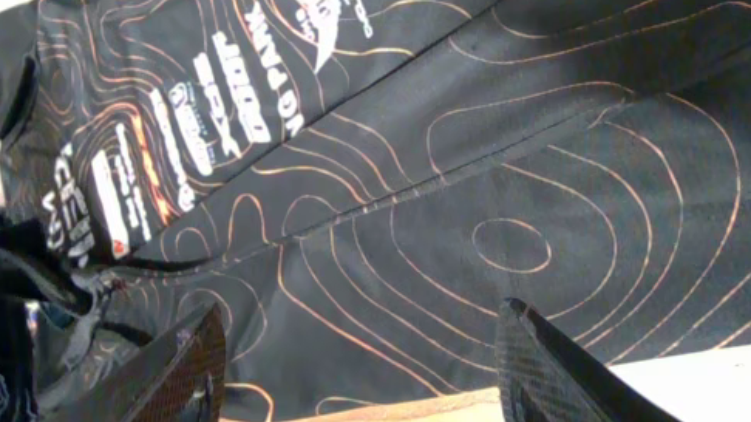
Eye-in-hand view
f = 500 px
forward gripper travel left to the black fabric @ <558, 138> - 0.086 meters
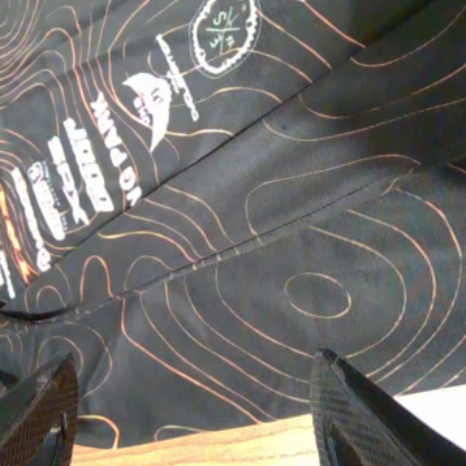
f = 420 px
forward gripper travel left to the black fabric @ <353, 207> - 0.086 meters
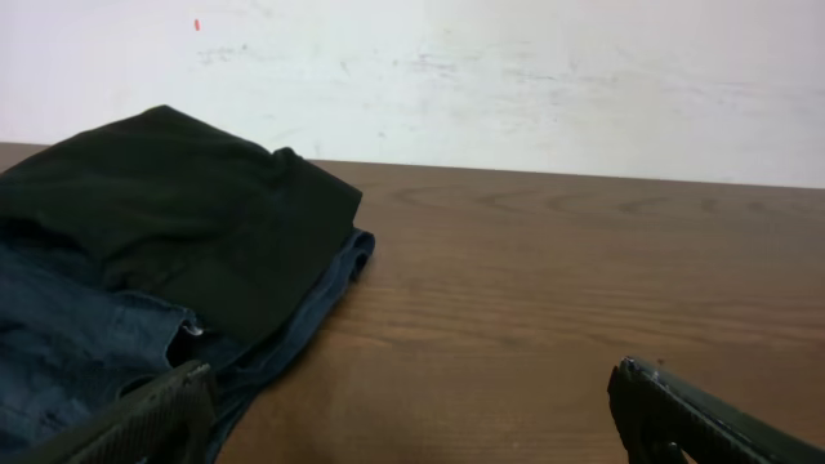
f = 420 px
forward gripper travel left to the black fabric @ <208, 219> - 0.180 meters
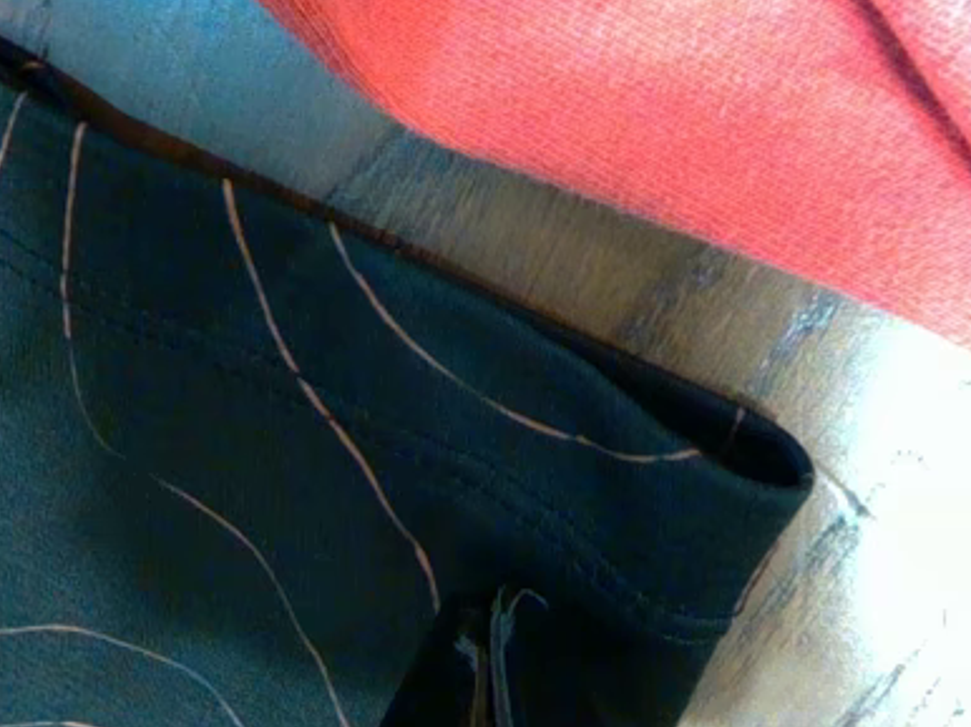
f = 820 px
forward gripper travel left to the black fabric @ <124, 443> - 0.014 meters
